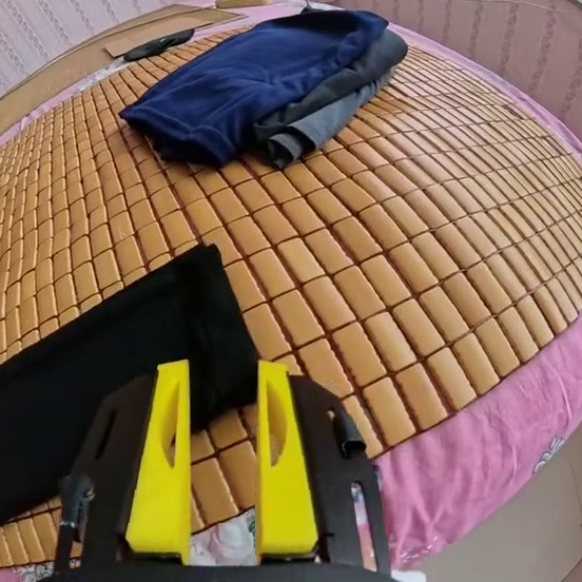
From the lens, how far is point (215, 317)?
18.3 cm

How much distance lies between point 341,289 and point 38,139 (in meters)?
0.582

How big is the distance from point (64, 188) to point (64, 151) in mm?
109

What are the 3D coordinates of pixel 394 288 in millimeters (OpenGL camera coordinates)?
(70, 4, -200)

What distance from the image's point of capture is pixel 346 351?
17.9cm

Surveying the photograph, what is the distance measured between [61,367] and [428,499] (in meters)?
0.270

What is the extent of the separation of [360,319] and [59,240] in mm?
289

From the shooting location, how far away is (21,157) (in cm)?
36.5

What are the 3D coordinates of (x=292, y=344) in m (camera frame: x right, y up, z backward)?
(0.001, -0.032, -0.182)

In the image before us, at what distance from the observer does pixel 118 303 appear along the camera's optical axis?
19.4 cm

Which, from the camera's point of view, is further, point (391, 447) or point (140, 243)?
point (140, 243)

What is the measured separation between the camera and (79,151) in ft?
1.073

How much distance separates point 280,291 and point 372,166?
15.2cm

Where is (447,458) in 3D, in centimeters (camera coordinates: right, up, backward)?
(10.0, -9.1, -14.9)

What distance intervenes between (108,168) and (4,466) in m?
0.327

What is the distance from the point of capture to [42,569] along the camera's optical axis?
96 millimetres

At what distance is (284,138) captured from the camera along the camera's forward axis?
25.1 centimetres

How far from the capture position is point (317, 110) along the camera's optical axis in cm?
27.3

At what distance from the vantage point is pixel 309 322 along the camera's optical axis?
0.619 ft

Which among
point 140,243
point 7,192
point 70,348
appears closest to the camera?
point 70,348

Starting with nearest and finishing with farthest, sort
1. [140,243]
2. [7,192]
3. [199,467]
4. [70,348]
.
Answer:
[199,467] → [70,348] → [140,243] → [7,192]

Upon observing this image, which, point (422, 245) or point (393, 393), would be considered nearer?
point (393, 393)

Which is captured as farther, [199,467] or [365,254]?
[365,254]
